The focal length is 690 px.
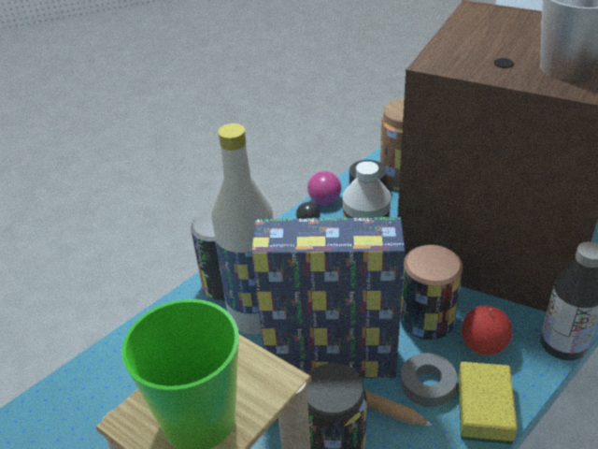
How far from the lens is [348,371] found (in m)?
0.757

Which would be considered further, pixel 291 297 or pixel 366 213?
pixel 366 213

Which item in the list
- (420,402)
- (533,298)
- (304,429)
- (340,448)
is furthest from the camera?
(533,298)

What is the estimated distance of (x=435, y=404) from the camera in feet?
2.726

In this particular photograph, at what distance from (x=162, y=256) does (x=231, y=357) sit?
5.546 feet

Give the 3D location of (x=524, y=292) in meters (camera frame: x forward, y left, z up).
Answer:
(0.938, -0.309, -0.093)

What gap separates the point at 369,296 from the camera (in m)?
0.775

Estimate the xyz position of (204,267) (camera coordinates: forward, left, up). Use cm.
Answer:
(94.8, 13.1, -5.9)

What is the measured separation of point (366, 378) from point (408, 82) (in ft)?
1.219

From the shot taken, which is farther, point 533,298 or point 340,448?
point 533,298

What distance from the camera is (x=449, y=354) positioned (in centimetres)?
89.3

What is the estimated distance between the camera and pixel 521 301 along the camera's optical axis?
951mm

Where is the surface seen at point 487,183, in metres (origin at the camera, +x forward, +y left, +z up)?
(0.862, -0.237, 0.051)

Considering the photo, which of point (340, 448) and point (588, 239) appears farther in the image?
point (588, 239)

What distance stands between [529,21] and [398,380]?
0.501 metres

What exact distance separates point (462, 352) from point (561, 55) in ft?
1.267

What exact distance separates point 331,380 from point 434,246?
0.245m

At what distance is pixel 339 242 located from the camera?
745mm

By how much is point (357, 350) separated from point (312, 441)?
0.423 feet

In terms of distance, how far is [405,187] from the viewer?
92.6 cm

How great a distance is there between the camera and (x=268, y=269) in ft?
2.474

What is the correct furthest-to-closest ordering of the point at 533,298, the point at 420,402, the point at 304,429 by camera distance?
1. the point at 533,298
2. the point at 420,402
3. the point at 304,429

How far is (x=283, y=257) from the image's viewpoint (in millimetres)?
742
